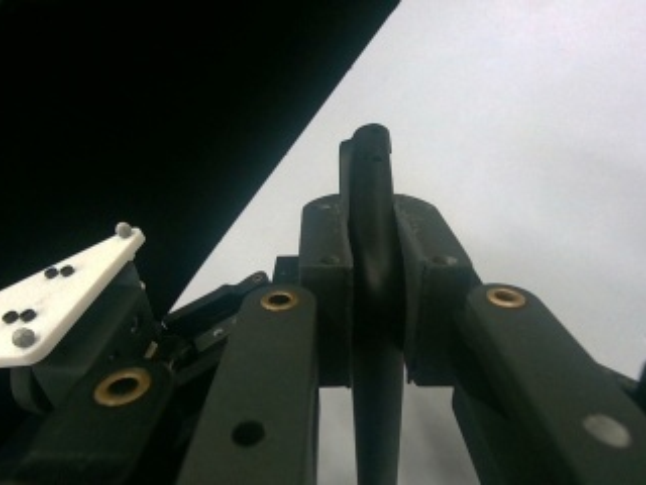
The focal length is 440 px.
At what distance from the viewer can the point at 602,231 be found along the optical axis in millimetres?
230

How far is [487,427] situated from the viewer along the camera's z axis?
0.217 feet

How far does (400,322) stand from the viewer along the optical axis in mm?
91

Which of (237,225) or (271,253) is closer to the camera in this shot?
(271,253)

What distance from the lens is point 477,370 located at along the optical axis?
69mm

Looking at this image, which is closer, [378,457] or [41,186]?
[378,457]

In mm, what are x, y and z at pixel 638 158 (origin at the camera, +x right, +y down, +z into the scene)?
(174, -46, 235)

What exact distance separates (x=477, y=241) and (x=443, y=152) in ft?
0.309

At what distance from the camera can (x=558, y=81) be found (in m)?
0.299

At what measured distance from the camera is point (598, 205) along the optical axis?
23.8cm

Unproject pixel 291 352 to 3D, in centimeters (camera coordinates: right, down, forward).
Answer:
(-0.4, 1.6, 6.3)

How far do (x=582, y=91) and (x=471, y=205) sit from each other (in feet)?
0.333

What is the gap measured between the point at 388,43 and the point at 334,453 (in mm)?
418

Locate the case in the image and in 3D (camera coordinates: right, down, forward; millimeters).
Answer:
[372, 273], at (10, 6, 91)

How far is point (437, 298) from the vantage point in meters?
0.080

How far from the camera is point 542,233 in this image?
252 mm

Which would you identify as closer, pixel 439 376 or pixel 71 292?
pixel 439 376

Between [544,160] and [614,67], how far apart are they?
7.5 cm
